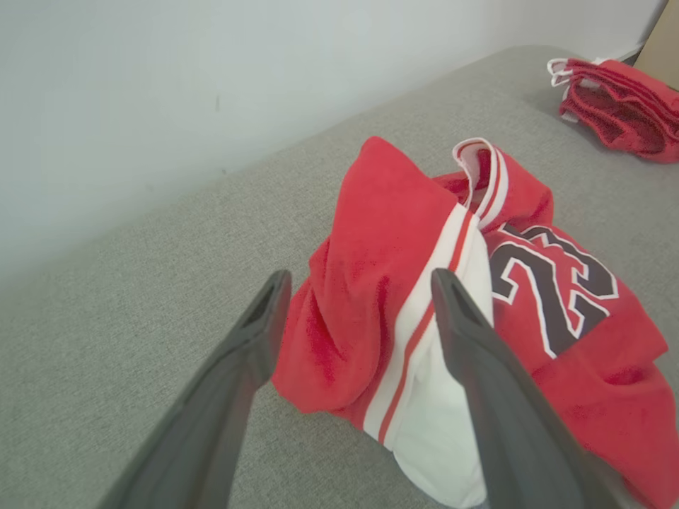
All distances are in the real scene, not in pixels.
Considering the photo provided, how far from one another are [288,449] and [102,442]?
0.108 meters

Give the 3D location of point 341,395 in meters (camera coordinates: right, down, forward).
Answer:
(0.001, 0.064, 0.152)

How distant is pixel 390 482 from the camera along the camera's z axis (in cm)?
17.3

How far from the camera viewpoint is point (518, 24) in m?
0.642

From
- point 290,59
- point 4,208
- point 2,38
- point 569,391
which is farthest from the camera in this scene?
point 290,59

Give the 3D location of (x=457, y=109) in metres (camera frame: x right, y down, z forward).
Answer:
(0.133, -0.162, 0.381)

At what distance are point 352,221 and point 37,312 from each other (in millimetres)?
260

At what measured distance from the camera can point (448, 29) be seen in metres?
0.564

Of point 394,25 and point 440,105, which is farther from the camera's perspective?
point 394,25

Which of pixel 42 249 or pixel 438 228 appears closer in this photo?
pixel 438 228

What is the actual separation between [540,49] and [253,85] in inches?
17.02

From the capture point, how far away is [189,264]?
271 mm

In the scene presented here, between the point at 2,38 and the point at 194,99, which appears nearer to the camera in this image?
the point at 2,38

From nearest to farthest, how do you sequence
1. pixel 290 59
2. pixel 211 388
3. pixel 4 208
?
pixel 211 388 < pixel 4 208 < pixel 290 59

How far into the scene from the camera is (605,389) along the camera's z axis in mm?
154

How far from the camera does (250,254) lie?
27.2 centimetres

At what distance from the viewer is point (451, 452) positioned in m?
0.136

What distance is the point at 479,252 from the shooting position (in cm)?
15.7

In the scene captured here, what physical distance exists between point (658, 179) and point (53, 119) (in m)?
0.589

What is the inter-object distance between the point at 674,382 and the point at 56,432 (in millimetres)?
383

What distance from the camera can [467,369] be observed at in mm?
77

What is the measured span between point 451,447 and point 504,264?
3.58 inches

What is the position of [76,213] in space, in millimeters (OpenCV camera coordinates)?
(-315, -49, 418)
